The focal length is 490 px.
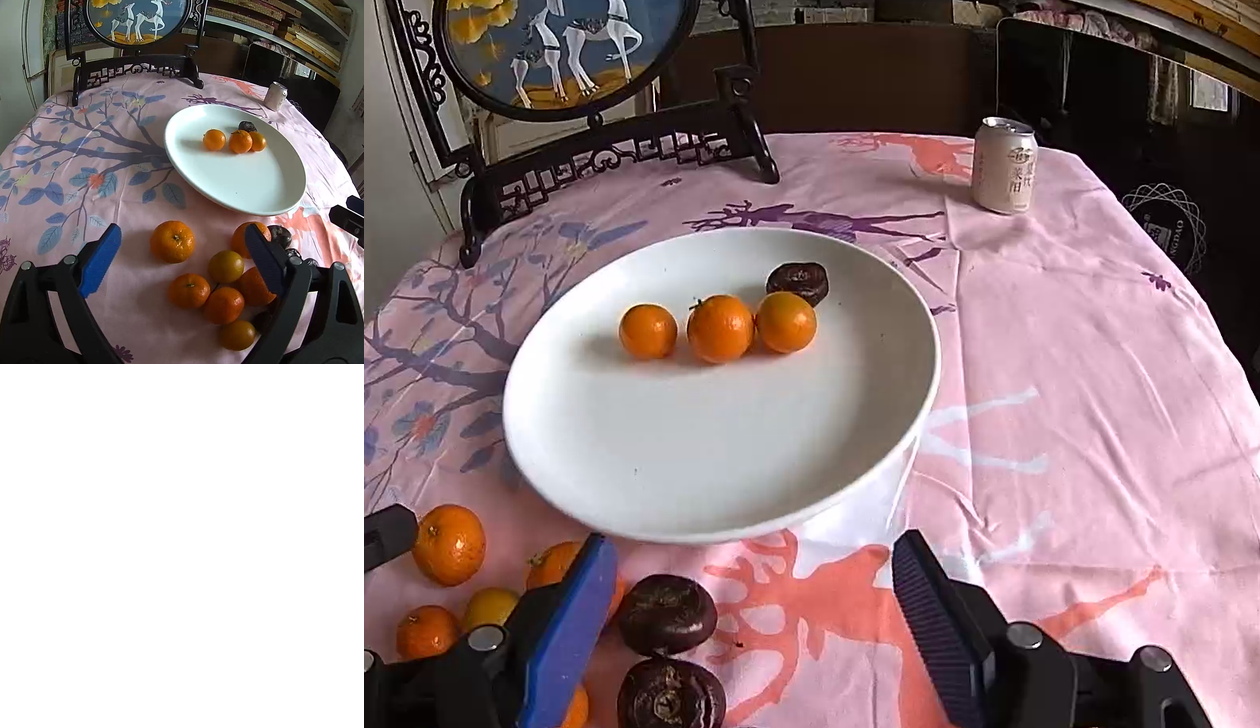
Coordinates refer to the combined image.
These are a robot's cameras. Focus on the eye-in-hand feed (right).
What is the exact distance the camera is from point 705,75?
1098mm

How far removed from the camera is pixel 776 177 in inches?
20.67

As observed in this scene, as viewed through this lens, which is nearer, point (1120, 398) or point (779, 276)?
point (1120, 398)

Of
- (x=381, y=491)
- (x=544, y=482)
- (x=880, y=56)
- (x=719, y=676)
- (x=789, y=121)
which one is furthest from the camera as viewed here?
(x=789, y=121)

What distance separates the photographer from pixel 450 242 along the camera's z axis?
1.683 feet

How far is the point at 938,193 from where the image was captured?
48.4 centimetres

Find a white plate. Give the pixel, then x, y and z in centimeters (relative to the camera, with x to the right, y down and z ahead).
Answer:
(702, 477), at (-5.5, 5.6, 23.7)

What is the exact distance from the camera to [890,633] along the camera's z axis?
179mm

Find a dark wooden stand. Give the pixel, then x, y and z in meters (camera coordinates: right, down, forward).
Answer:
[606,158], at (-0.242, -0.259, 0.526)

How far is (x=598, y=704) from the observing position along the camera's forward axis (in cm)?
15.3

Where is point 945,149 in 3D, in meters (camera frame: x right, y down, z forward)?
(0.183, -0.288, 0.596)

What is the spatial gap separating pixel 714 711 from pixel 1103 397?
0.27 meters

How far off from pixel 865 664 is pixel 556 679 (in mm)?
140

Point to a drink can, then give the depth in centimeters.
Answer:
(1006, 166), 42.0 centimeters

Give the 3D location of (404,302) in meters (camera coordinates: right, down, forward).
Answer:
(-0.467, -0.087, 0.421)

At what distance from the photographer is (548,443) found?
0.785 feet

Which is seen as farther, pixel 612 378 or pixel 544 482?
pixel 612 378

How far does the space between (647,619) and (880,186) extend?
464mm

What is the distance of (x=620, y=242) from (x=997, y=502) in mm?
388

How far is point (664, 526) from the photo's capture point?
208mm
